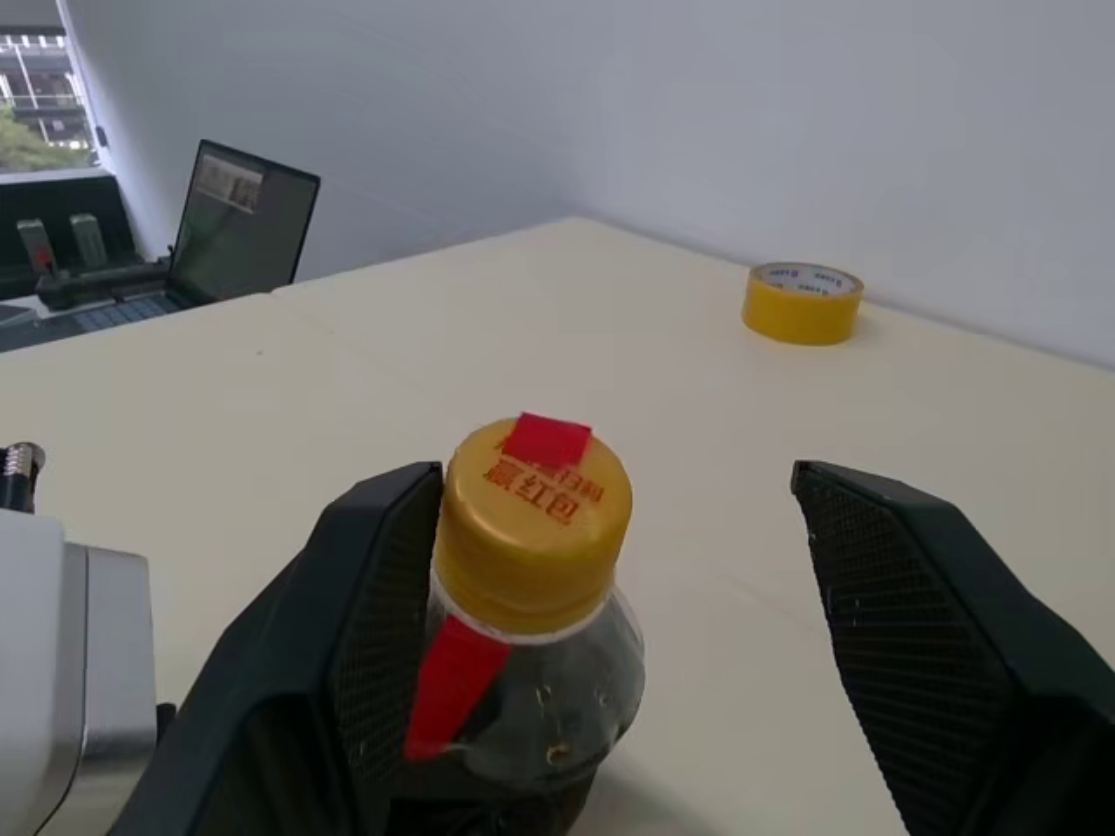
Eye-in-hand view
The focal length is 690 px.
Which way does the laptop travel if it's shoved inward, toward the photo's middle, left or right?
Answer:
right
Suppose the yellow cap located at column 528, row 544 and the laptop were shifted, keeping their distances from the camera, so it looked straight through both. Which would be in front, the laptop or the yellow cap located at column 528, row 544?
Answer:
the yellow cap
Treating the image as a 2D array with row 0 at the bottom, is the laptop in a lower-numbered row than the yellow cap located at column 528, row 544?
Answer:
no
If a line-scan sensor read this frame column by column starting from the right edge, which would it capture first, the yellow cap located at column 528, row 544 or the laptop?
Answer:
the yellow cap
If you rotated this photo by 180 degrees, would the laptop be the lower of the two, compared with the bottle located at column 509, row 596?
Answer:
yes
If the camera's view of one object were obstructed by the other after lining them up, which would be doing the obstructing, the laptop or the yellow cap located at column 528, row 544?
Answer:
the yellow cap
